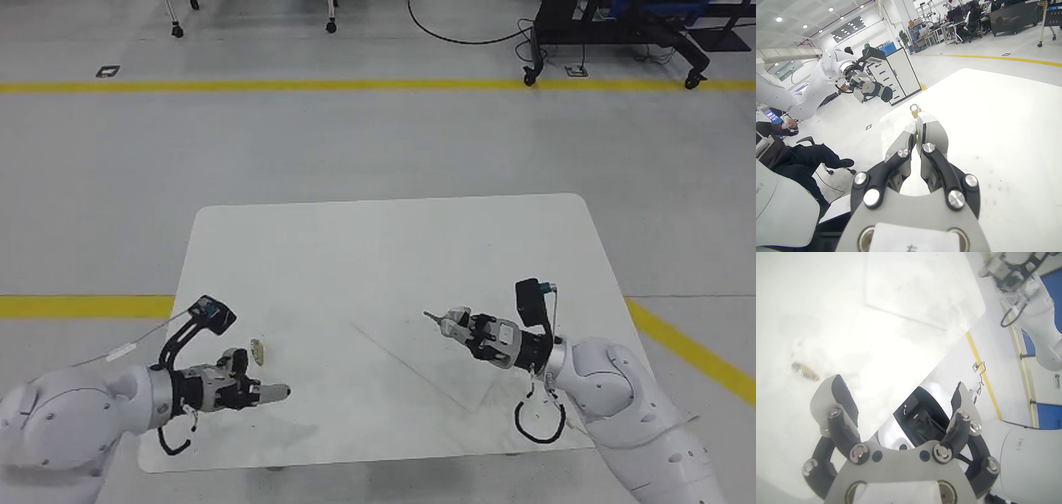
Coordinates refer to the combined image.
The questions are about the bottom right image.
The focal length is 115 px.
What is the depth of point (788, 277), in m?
0.191
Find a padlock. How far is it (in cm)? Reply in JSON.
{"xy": [804, 370], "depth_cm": 21.4}
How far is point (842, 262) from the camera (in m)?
0.240
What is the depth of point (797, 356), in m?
0.207
